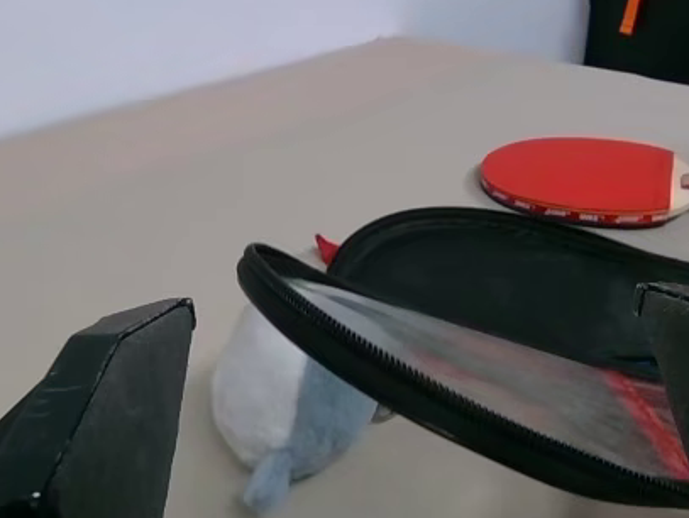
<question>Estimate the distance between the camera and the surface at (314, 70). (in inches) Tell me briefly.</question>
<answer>About 30.3 inches from the camera.</answer>
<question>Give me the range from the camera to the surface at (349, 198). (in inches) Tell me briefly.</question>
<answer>Roughly 18.7 inches from the viewpoint.</answer>
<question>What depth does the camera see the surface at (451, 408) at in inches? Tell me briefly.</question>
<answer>5.5 inches or so.</answer>
